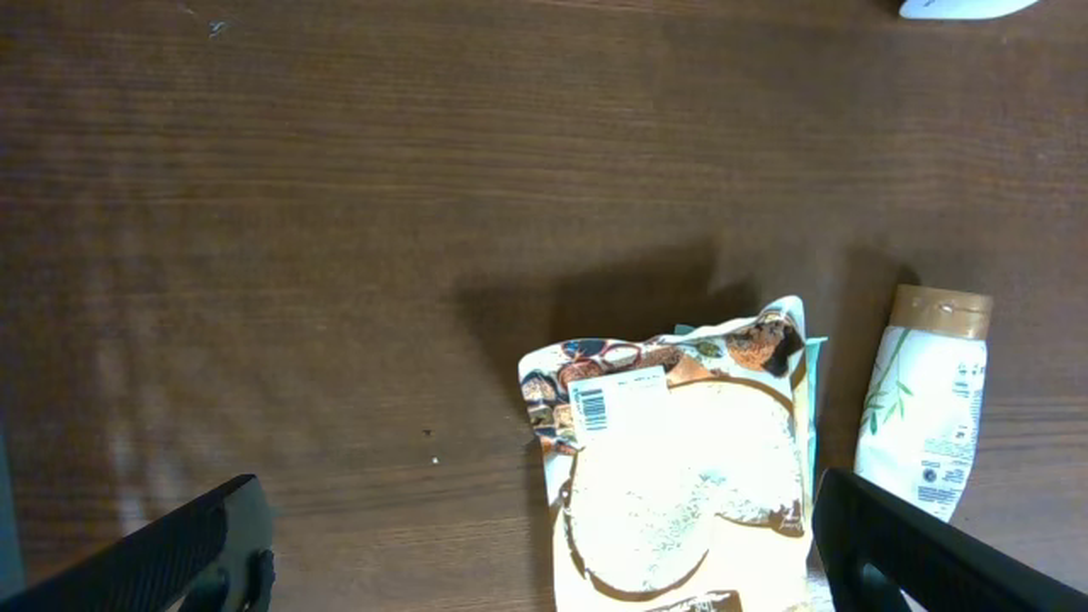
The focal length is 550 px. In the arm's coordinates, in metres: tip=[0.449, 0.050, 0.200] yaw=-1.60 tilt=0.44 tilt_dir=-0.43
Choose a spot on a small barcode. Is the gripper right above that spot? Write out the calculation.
Small barcode: at (595, 413)
Spot straight below the gripper: (471, 350)
Offset right in the picture ≈ 0.061 m
Offset up in the picture ≈ -0.028 m
Picture right, in the arm's axes = (cos(yaw), sin(yaw)) = (cos(-1.60), sin(-1.60)) = (-0.029, -1.000)
Picture up, in the arm's axes = (-sin(yaw), cos(yaw)) = (1.000, -0.029)
Move = offset right × picture right + offset up × picture up = 0.061 × (-0.029, -1.000) + (-0.028) × (1.000, -0.029) = (-0.030, -0.060) m
New position = tip + move = (0.449, 0.050) + (-0.030, -0.060) = (0.419, -0.010) m
Distance to move = √((-0.030)² + (-0.060)²) = 0.067 m
Lined up (within 0.02 m)? 0.067 ≥ 0.02, so no
